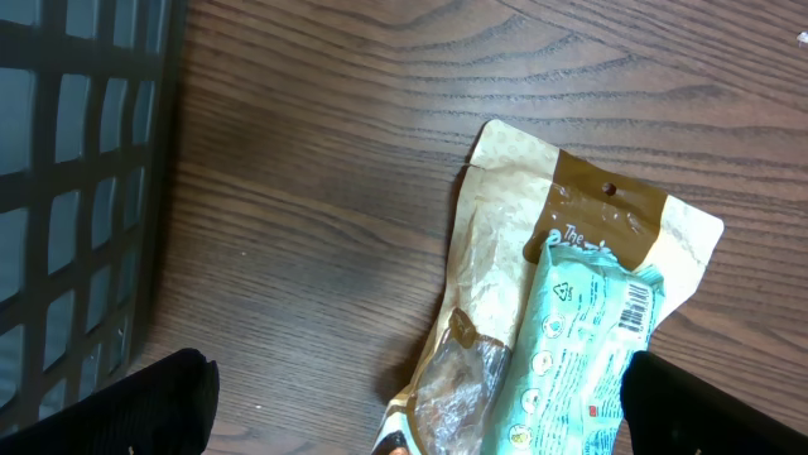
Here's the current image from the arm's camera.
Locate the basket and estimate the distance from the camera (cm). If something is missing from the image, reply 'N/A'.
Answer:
<76, 190>, 13.3 cm
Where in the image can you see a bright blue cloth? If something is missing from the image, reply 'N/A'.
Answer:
N/A
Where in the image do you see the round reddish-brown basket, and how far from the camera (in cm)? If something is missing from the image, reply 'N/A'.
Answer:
N/A
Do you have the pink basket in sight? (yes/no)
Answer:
no
